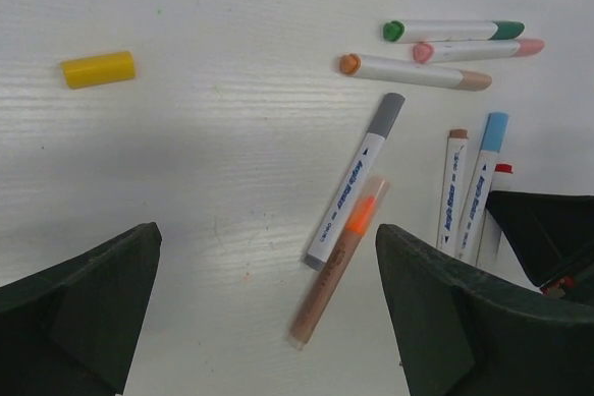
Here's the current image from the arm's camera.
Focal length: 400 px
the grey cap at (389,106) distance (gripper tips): 14 centimeters.
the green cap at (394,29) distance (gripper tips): 17 centimeters.
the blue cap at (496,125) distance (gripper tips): 23 centimeters.
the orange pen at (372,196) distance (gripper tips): 12 centimeters.
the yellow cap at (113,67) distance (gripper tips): 11 centimeters.
